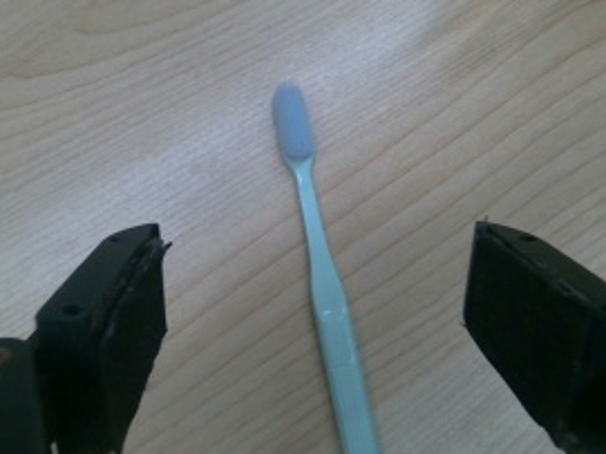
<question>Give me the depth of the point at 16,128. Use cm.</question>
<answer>17.3 cm.</answer>
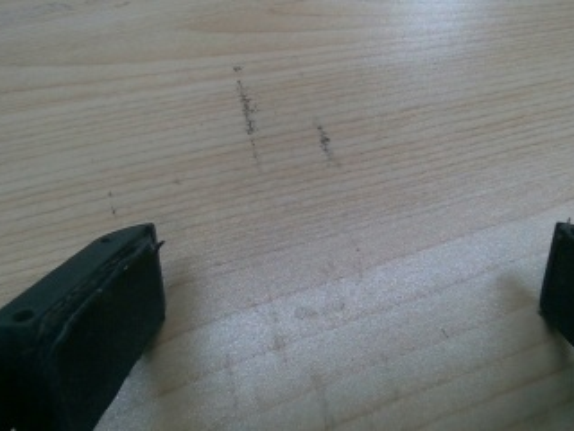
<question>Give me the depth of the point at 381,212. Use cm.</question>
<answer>10.6 cm.</answer>
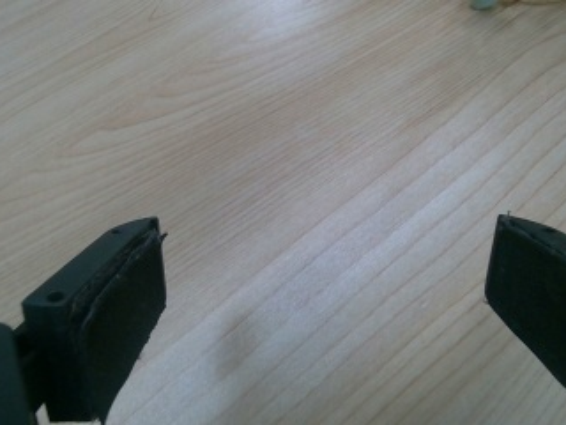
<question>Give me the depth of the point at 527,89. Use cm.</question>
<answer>17.4 cm.</answer>
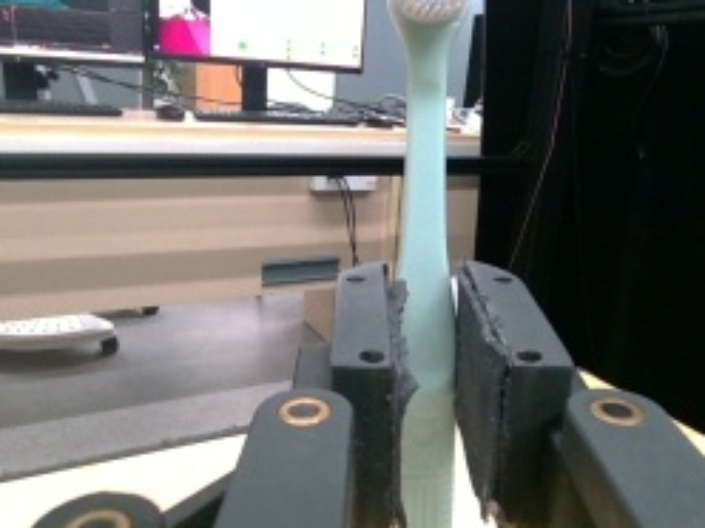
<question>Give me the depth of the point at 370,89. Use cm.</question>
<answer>193.7 cm.</answer>
